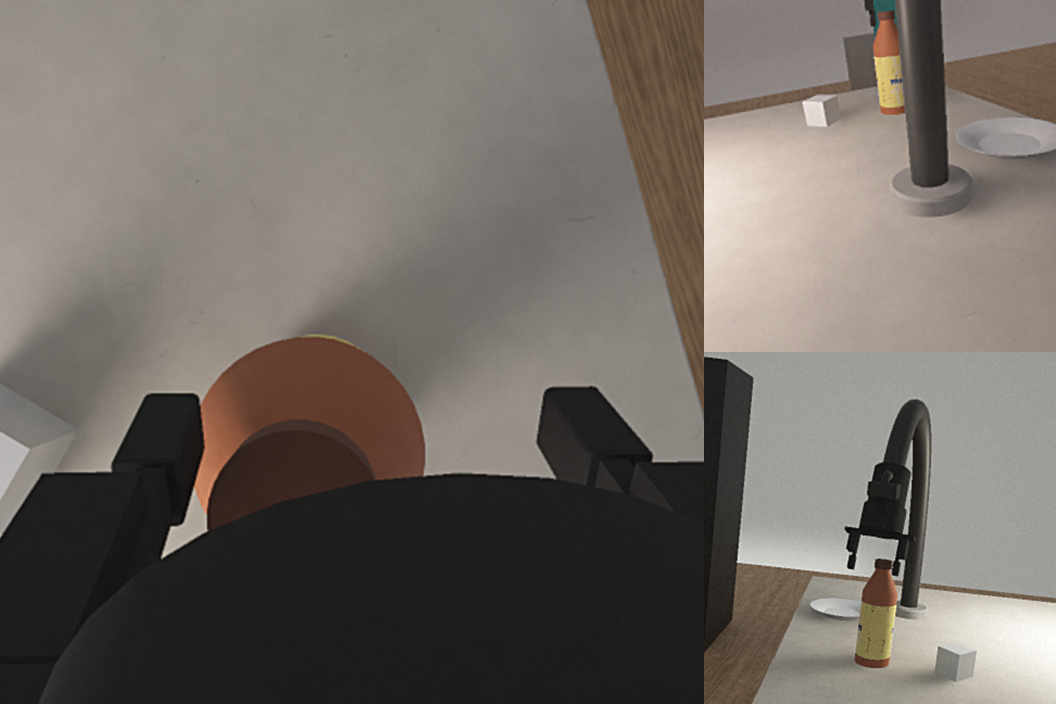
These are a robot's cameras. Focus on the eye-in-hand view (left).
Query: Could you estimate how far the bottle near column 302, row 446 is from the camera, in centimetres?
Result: Along the camera's viewing axis, the bottle near column 302, row 446 is 10.6 centimetres out.
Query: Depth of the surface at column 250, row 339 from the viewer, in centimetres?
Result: Along the camera's viewing axis, the surface at column 250, row 339 is 28.3 centimetres out.
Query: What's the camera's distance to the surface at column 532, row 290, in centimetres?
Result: In this image, the depth of the surface at column 532, row 290 is roughly 28.6 centimetres.
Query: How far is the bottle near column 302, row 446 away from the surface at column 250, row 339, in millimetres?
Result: The surface at column 250, row 339 lies at a distance from the bottle near column 302, row 446 of about 182 millimetres.
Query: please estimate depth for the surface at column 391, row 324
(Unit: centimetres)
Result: The distance from the camera to the surface at column 391, row 324 is 28.5 centimetres.
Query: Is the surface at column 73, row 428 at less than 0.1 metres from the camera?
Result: No
